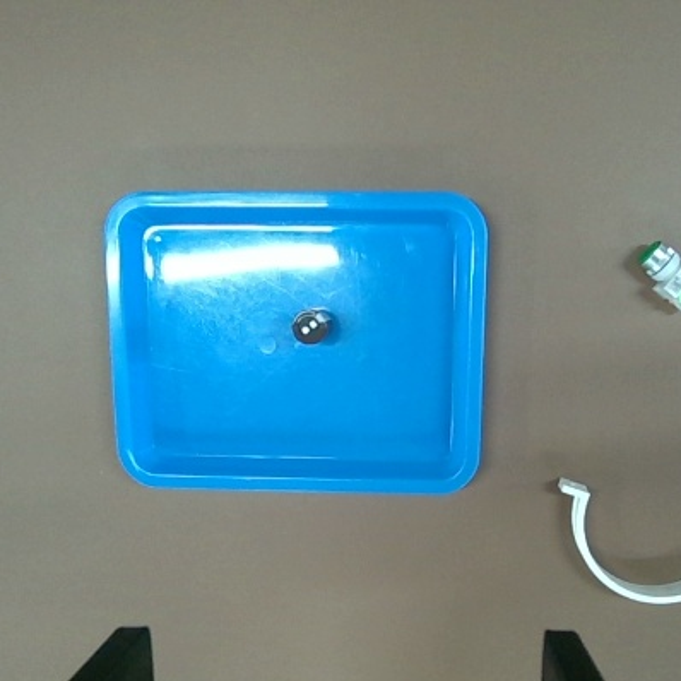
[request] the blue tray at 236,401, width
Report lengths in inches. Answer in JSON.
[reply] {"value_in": 13.1}
